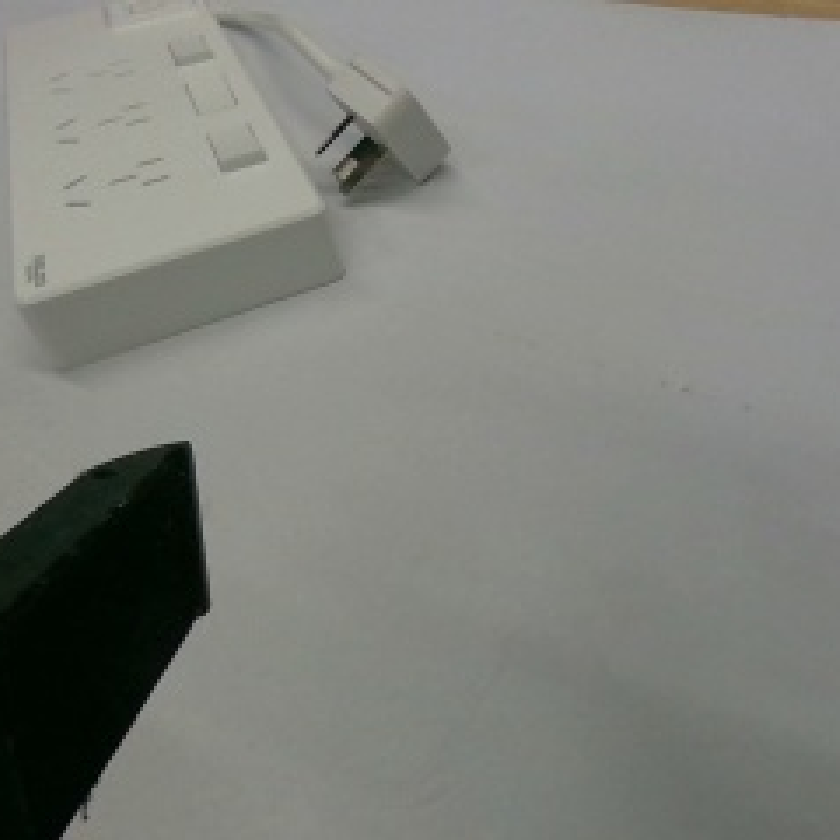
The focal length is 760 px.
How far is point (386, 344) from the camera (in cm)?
20.9
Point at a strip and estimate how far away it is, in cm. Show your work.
Location: (159, 166)
Edges: (11, 209), (393, 82)
Size in pixels = √((393 − 11)² + (209 − 82)²) = 403 px
Real size ≈ 12.3 cm
Depth = focal length × real size ÷ size in pixels = 760 × 12.3 ÷ 403 = 23.2 cm
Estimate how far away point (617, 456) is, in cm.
17.8
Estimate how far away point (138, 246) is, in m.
0.207
